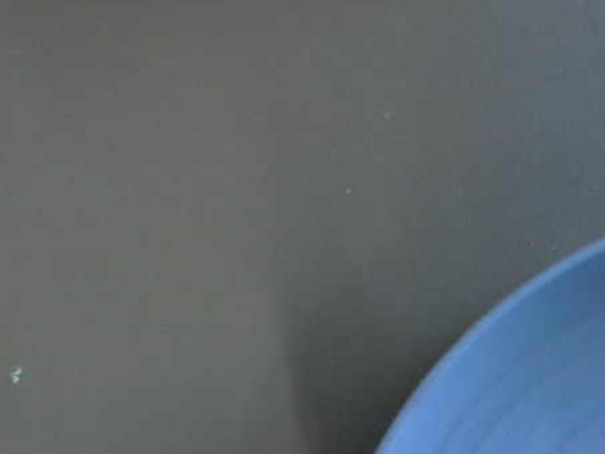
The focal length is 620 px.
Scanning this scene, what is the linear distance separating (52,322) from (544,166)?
14.5 cm

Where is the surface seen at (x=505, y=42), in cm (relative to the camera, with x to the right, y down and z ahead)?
(5.9, -5.3, 18.3)

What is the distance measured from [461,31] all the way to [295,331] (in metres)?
0.099

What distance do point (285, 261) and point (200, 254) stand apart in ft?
0.078

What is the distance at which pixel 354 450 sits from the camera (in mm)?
169

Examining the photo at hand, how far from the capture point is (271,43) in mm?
181

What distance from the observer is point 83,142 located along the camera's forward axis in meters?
0.176

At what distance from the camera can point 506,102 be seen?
0.595ft

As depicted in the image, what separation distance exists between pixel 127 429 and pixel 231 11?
0.122 meters

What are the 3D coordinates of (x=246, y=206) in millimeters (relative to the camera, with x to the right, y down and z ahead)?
(-16, -6, 176)

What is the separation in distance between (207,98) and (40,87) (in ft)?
0.156

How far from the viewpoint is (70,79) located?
178 millimetres

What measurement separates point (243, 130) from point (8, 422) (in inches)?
4.10

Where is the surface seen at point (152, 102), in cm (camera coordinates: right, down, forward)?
(-4.3, -3.6, 17.8)

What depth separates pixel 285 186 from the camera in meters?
0.177

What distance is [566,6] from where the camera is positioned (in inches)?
7.28

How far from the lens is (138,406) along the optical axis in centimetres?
16.9

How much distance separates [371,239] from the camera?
0.176 m
